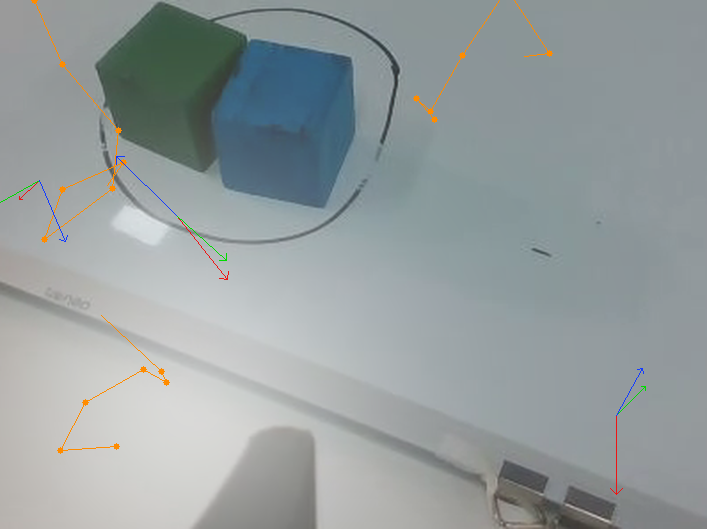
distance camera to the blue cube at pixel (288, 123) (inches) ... 17.7
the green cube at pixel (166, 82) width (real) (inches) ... 2.2
